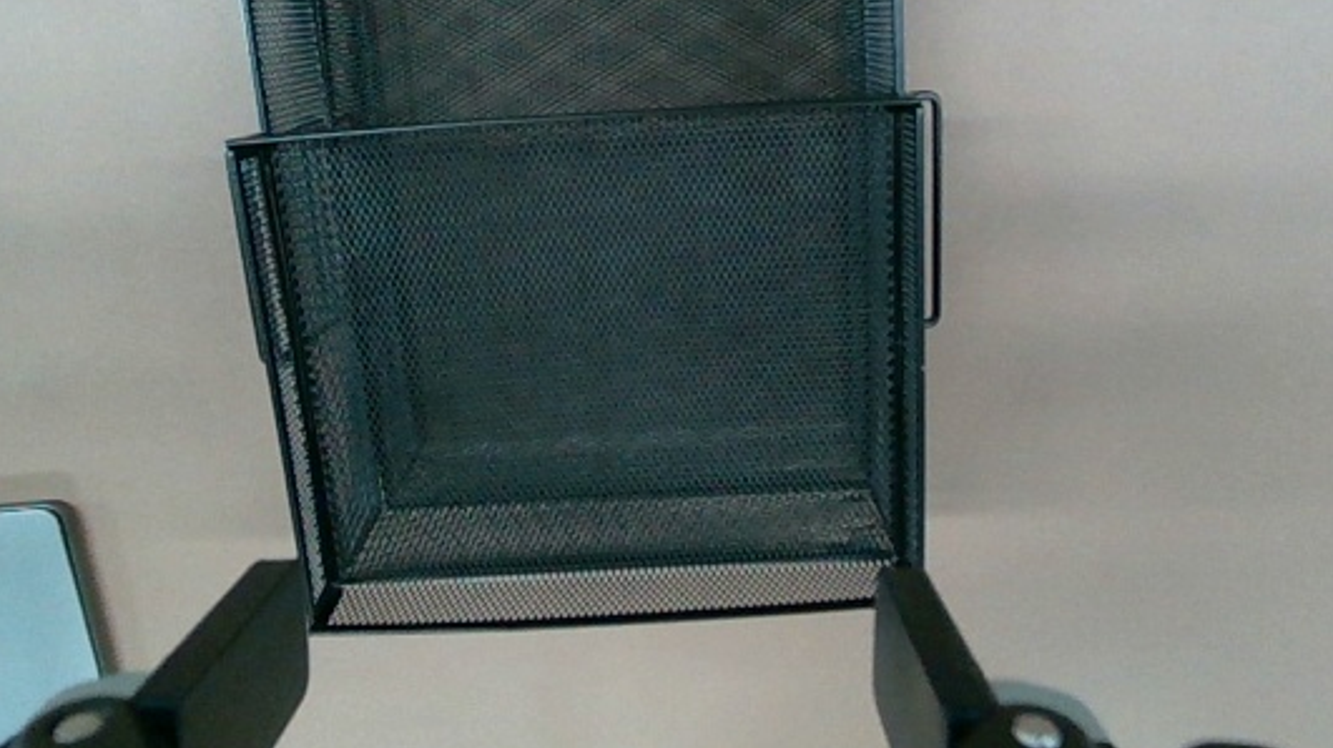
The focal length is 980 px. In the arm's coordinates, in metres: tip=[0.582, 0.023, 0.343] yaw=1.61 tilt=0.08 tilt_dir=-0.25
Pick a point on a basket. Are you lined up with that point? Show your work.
Basket: at (593, 360)
Spot straight below the gripper: (651, 226)
Offset right in the picture ≈ -0.032 m
Offset up in the picture ≈ -0.071 m
Picture right, in the arm's axes = (cos(yaw), sin(yaw)) = (cos(1.61), sin(1.61)) = (-0.039, 0.999)
Picture up, in the arm's axes = (-sin(yaw), cos(yaw)) = (-0.999, -0.039)
Move = offset right · picture right + offset up · picture up = -0.032 · (-0.039, 0.999) + (-0.071) · (-0.999, -0.039) = (0.072, -0.029) m
Target = tip + move = (0.582, 0.023) + (0.072, -0.029) = (0.654, -0.006) m
Distance to move = √(0.072² + (-0.029)²) = 0.078 m
Lined up (within 0.02 m)? 0.078 ≥ 0.02, so no
